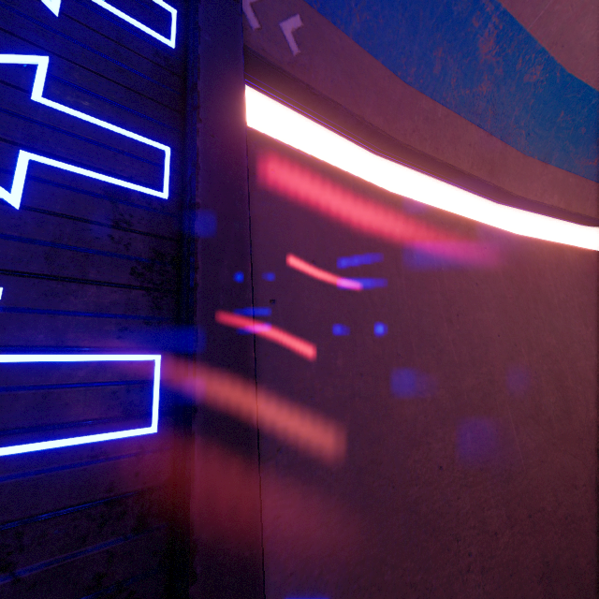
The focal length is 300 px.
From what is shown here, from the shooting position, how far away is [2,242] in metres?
1.43

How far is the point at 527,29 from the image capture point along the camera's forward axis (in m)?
5.11

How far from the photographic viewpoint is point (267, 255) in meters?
3.06

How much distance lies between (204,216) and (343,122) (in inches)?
137

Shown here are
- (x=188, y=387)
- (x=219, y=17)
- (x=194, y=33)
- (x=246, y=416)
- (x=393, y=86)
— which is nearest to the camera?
(x=188, y=387)

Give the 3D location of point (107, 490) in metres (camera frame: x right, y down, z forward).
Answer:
(-0.91, 0.91, 1.42)

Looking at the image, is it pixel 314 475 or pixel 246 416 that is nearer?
pixel 246 416

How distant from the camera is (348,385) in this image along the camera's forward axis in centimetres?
322

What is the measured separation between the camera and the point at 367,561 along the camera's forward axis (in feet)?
9.09

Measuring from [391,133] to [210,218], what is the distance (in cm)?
397

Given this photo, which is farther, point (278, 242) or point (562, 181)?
point (562, 181)

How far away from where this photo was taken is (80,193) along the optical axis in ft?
5.57

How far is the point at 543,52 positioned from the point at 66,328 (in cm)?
832

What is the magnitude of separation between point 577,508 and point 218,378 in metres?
6.67

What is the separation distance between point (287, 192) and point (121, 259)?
219 cm

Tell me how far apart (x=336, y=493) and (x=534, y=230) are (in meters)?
8.30

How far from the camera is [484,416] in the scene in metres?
4.39

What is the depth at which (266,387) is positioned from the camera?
266cm

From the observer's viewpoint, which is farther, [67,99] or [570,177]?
[570,177]

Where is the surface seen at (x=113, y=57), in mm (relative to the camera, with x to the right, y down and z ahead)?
(-1276, -1661, 2057)

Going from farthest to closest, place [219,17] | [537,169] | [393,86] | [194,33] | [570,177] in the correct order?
[570,177], [537,169], [393,86], [219,17], [194,33]

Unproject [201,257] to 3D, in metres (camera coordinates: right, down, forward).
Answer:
(-0.59, -0.25, 1.80)

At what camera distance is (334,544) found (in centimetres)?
263
